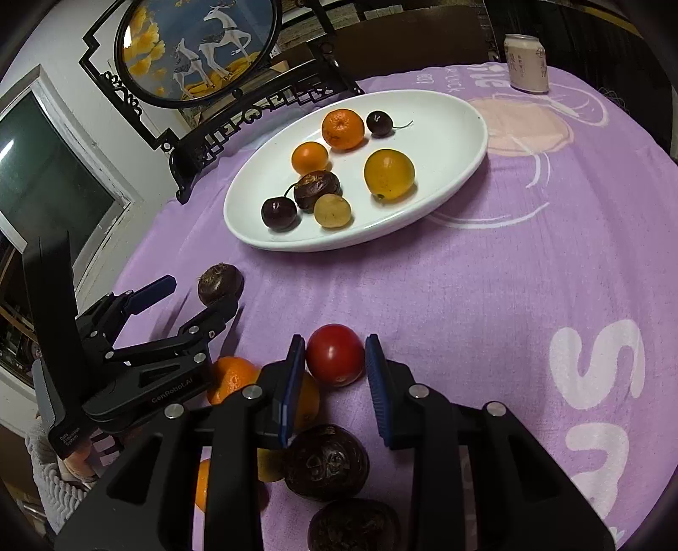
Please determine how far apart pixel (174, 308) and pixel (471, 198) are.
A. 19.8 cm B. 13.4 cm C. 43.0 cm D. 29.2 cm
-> D
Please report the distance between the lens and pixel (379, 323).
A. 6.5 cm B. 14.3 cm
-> B
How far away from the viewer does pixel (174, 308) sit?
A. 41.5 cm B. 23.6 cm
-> B
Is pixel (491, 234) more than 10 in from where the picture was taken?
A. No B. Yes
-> A
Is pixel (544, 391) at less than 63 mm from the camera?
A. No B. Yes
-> A
